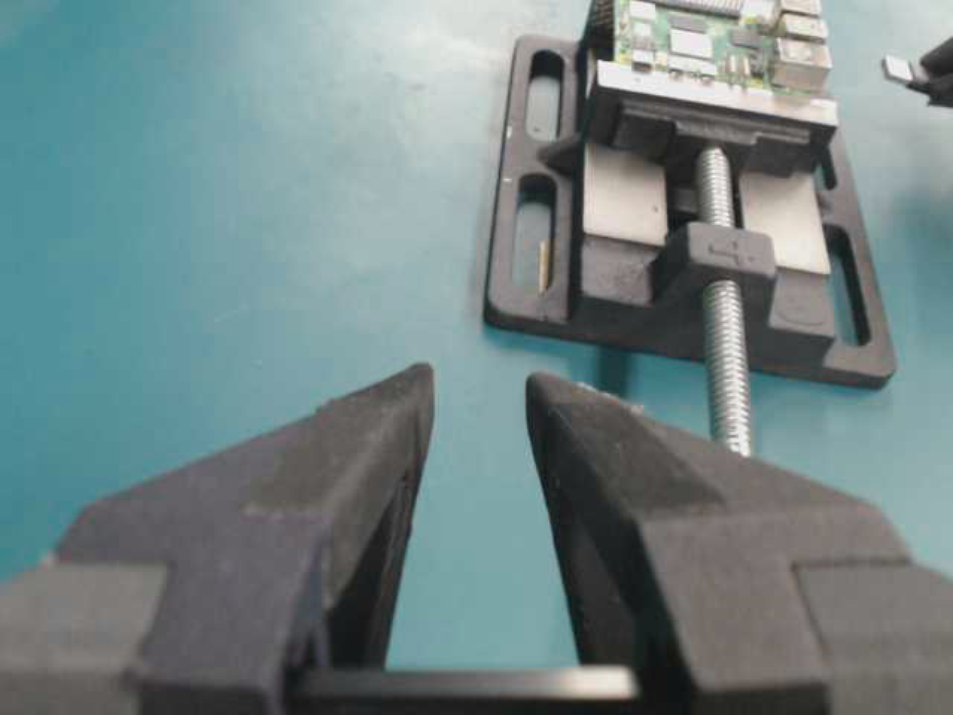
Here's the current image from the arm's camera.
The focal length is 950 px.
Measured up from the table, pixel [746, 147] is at 5 cm.
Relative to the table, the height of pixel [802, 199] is 3 cm.
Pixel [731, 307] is 5 cm above the table.
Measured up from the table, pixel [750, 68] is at 6 cm.
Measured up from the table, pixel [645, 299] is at 3 cm.
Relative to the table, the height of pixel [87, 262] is 0 cm.
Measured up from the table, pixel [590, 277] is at 3 cm.
